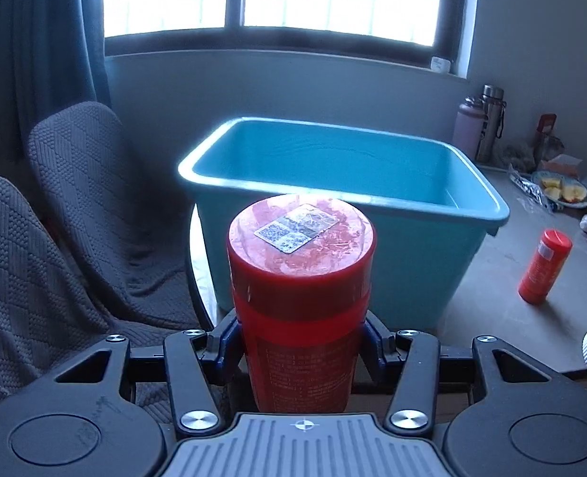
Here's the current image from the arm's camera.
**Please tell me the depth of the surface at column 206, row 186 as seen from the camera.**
0.294 m.

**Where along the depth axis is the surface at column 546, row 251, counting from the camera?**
0.404 m.

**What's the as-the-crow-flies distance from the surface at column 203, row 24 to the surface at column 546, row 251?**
1.150 m.

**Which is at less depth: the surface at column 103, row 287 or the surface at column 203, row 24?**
The surface at column 103, row 287.

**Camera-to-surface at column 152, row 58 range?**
0.936 m.

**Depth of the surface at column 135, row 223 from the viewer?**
0.967 m.

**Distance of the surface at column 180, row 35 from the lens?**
0.993 m.

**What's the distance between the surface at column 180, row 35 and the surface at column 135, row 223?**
0.618 m.

